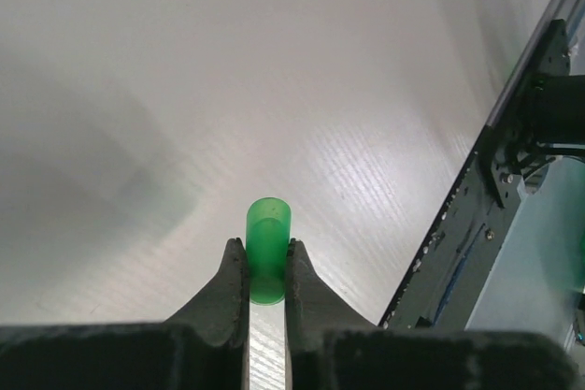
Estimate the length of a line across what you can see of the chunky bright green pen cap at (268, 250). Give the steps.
Real size ≈ 3.7 cm
Opposite edges: (268, 197), (268, 305)
Apparent size = 305 - 197 = 108 px
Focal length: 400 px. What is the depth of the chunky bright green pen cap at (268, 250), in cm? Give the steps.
Depth = focal length × real size / apparent size = 400 × 3.7 / 108 = 13.7 cm
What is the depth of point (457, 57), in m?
0.301
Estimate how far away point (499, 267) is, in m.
0.409
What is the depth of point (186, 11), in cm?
15.9
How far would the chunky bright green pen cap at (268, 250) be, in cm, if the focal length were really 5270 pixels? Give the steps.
Depth = focal length × real size / apparent size = 5270 × 3.7 / 108 = 180.5 cm
